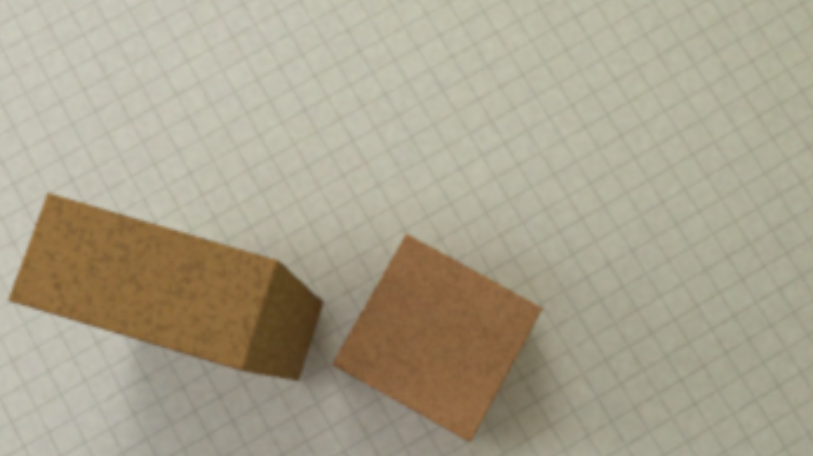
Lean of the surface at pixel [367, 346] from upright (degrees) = 90
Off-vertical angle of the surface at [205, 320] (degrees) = 90
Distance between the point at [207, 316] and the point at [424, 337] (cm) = 11.7
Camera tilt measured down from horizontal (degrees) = 80
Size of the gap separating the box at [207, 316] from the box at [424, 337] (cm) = 1.7
